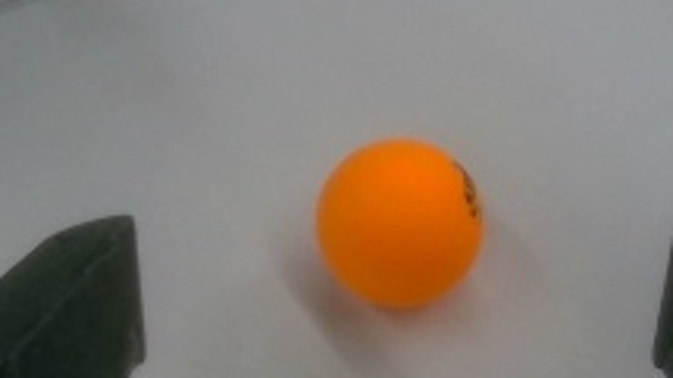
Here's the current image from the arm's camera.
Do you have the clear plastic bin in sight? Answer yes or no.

No.

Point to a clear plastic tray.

I don't see the clear plastic tray anywhere in the frame.

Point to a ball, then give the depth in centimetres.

399,220, 15cm

